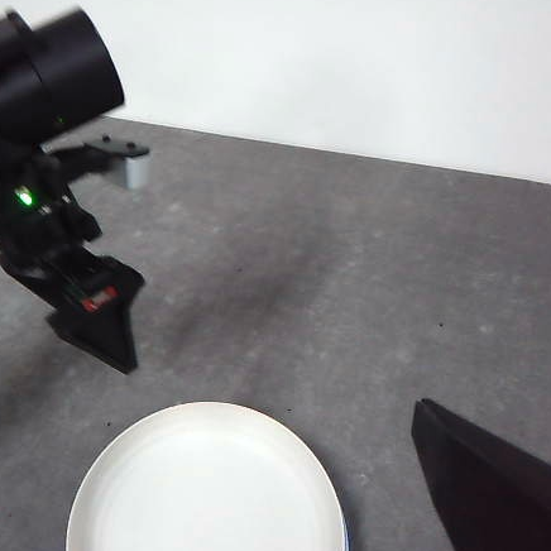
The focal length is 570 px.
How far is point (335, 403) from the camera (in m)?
0.520
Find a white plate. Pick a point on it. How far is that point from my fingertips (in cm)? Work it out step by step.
Where the fingertips would meet: at (208, 419), depth ~ 12.3 cm
White plate: at (206, 502), depth ~ 45.7 cm
Forward = object depth - fingertip depth = 45.7 - 12.3 = 33.4 cm
Right of the fingertips ~ 0.2 cm
Down from the fingertips ~ 14.7 cm
Distance = sqrt(forward**2 + right**2 + down**2) = sqrt(33.4**2 + 0.2**2 + 14.7**2) = 36.5 cm
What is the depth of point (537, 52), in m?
0.642
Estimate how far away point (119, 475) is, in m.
0.478
